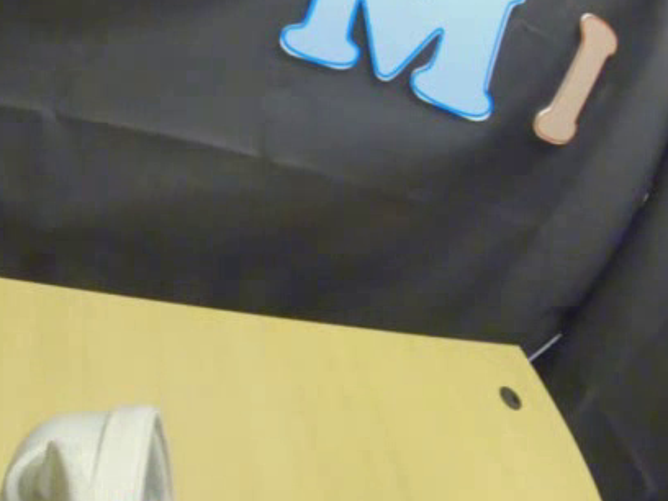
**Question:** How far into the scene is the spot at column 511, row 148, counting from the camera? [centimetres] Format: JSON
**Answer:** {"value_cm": 109.8}

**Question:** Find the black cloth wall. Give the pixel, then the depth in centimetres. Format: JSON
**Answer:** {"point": [17, 102], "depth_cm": 70.1}

